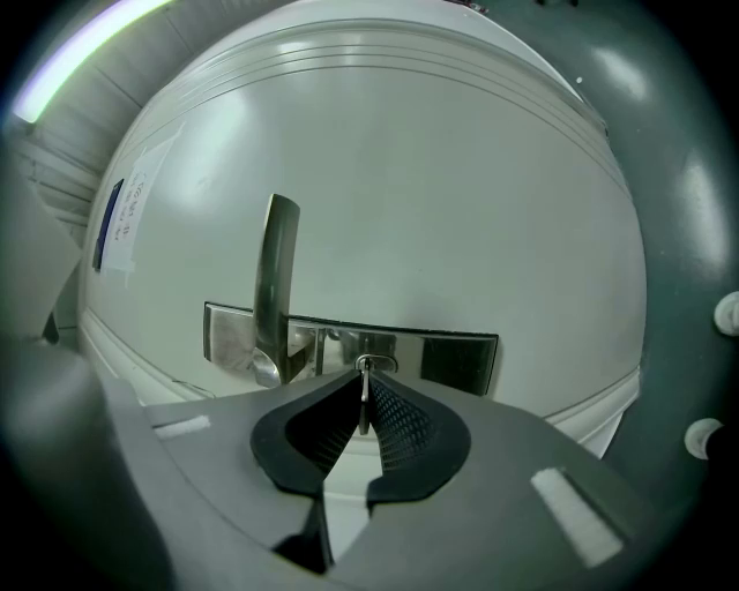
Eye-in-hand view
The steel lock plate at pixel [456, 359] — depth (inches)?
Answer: It's roughly 6.2 in from the lens.
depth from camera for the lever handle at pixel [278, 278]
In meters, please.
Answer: It's 0.109 m away.
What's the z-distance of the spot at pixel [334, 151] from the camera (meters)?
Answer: Close to 0.173 m.
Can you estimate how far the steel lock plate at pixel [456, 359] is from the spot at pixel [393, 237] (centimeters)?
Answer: It comes to 13.8 cm.
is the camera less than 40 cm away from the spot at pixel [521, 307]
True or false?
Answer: true
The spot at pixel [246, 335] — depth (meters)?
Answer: Its depth is about 0.150 m.
